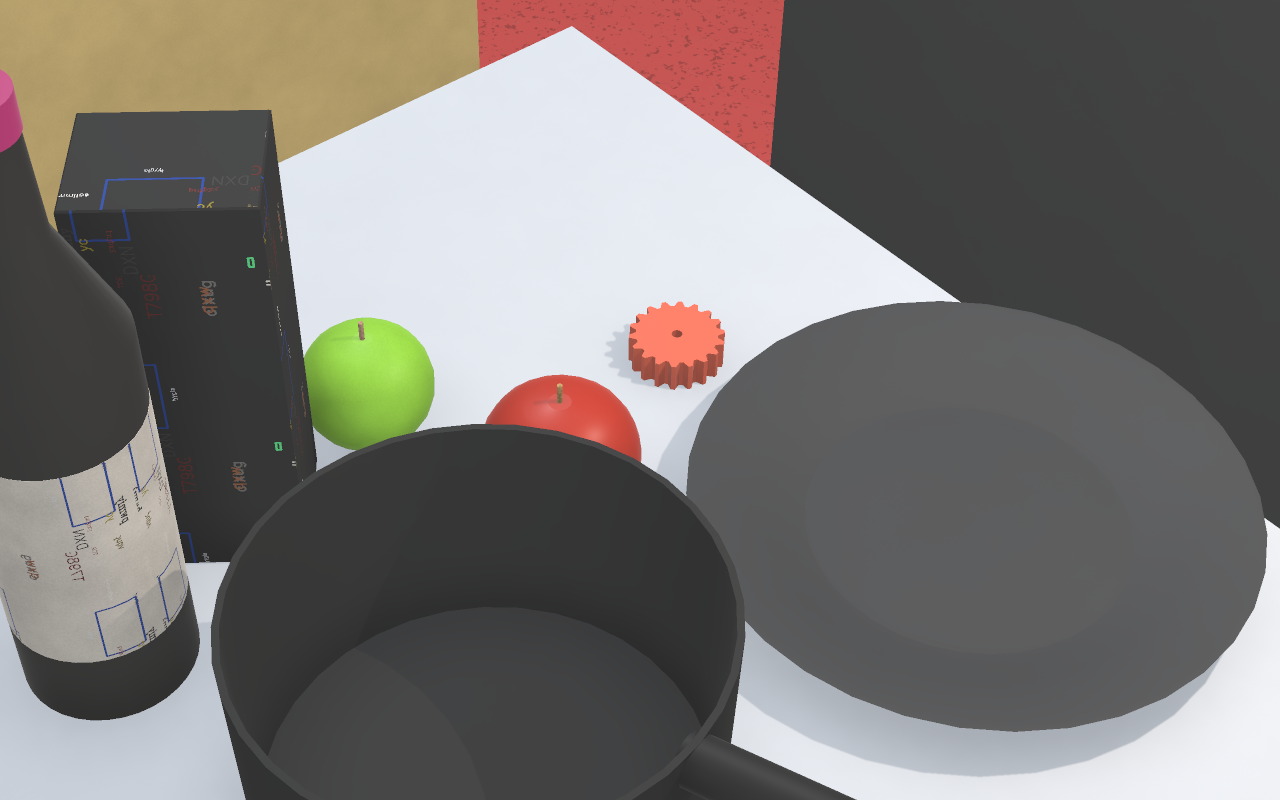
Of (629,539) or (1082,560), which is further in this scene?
(1082,560)

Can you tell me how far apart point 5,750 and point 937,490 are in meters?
0.435

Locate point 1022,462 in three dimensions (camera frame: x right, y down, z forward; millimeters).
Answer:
(184, 30, 980)

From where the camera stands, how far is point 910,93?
1.328 m

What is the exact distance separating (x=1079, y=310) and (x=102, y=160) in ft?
2.291

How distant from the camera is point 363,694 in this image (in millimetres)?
874

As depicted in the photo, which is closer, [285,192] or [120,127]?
[120,127]

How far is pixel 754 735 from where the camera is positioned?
2.850 ft

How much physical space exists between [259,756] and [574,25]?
6.476ft

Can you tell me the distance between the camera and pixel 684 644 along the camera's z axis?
857 millimetres

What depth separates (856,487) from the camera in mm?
966

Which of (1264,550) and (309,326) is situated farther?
(309,326)

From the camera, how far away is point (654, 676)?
885 millimetres

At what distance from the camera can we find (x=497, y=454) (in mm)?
843

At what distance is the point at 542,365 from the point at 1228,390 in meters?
0.451

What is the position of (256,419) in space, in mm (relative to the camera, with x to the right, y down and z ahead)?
(-163, 8, 866)

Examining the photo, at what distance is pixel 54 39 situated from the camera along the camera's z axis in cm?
112.9

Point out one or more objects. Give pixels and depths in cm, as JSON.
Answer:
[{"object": "gear", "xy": [676, 345], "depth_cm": 101.6}, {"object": "box", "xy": [200, 303], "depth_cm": 81.7}]
